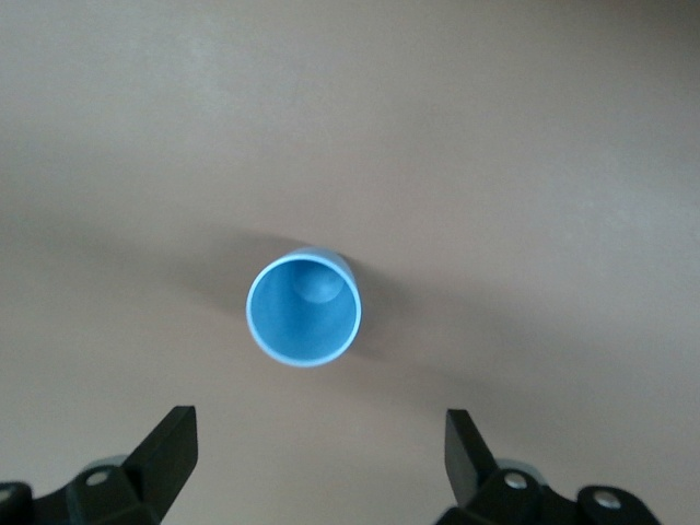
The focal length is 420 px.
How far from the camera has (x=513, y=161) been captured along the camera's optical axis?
0.365 m

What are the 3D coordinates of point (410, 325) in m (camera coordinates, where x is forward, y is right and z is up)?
(0.397, 0.054, -0.057)

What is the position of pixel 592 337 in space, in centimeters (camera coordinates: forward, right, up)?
(39.6, 22.6, -6.9)

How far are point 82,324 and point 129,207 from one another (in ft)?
0.412

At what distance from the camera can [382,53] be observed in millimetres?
349

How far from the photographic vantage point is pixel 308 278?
1.286 feet

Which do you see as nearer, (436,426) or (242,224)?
(242,224)

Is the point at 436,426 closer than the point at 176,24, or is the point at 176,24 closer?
the point at 176,24

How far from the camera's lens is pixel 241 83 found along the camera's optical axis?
35.6 cm

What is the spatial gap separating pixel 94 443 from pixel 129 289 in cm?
17.2

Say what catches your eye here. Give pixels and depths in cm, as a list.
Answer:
- cup (305, 306): 38.9 cm

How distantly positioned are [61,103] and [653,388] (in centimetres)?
60.2

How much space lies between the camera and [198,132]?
0.365 metres

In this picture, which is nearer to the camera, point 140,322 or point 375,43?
point 375,43

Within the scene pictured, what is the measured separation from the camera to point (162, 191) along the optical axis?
1.232ft

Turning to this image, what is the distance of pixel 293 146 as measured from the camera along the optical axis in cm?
36.6

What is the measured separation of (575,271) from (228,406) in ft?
1.163

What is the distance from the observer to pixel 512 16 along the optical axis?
1.121 feet
